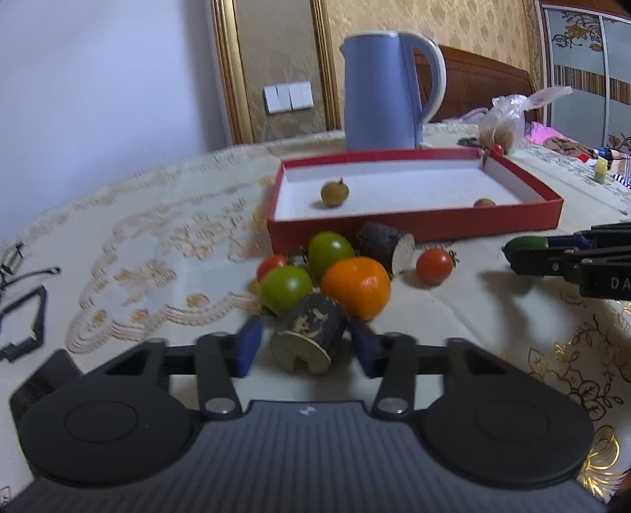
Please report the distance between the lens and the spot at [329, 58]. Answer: 90.2 cm.
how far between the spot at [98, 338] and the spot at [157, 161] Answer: 85.2 cm.
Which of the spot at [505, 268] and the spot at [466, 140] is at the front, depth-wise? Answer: The spot at [505, 268].
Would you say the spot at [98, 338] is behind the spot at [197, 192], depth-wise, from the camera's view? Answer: No.
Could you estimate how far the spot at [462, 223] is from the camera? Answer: 23.5 cm.
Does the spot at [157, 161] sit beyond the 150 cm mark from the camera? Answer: No.
